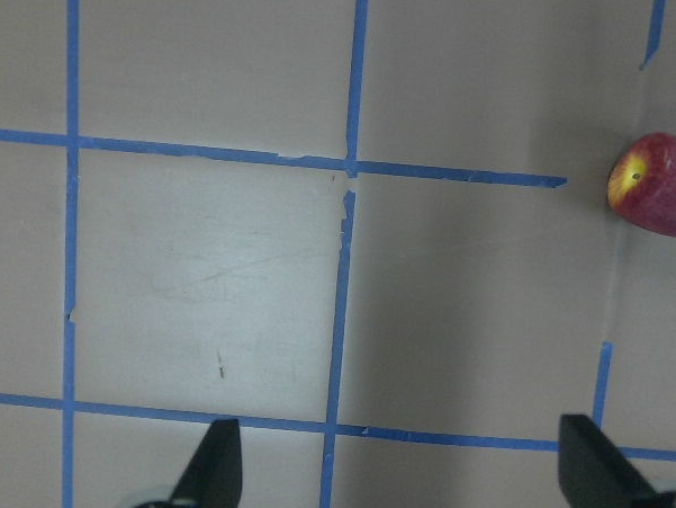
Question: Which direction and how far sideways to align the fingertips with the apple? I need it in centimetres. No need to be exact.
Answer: Roughly 22 centimetres to the right.

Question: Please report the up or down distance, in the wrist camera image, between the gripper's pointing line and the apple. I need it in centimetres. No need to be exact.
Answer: 8 centimetres up in the wrist view.

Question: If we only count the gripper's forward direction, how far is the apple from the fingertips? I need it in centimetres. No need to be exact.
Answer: It's 25 centimetres.

